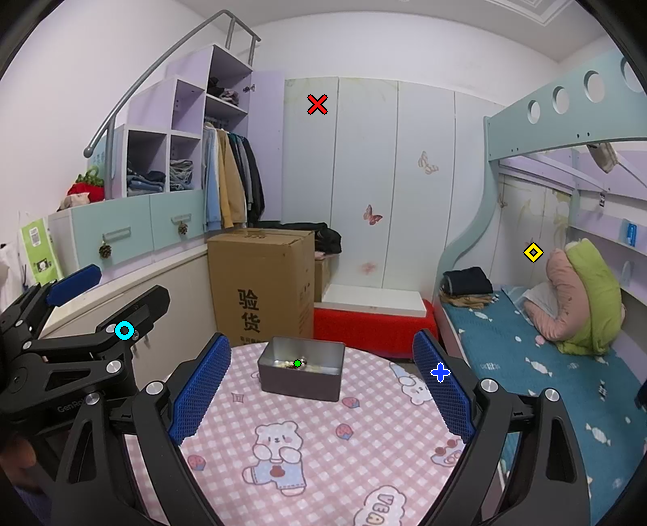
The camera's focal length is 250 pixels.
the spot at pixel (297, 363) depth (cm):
47.8
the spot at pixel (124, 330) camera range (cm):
9.1
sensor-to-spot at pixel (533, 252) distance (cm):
136.1
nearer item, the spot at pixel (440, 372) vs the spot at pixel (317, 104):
spot at pixel (440, 372)
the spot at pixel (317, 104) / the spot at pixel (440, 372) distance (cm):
179.5
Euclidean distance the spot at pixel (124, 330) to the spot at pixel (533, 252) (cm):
213.3
